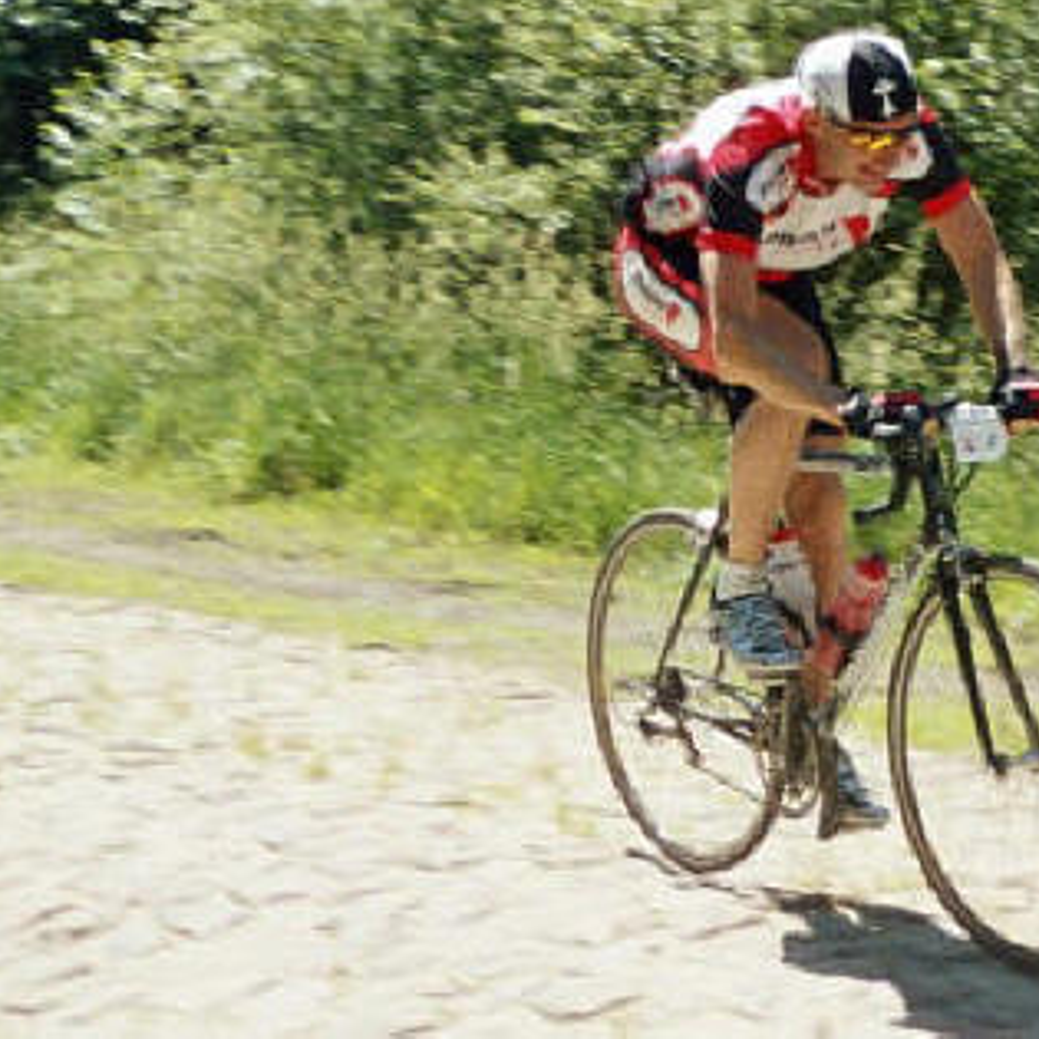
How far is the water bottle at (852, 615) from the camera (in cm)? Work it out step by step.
Edge pixels: (887, 558), (819, 663)
True span ≈ 30.1 cm
Span in the image = sqrt((887 - 819)^2 + (663 - 558)^2) = 125 px
Focal length ≈ 2460 px
Distance from the camera = focal length * true span / span in the image = 2460 * 30.1 / 125 = 592.4 cm
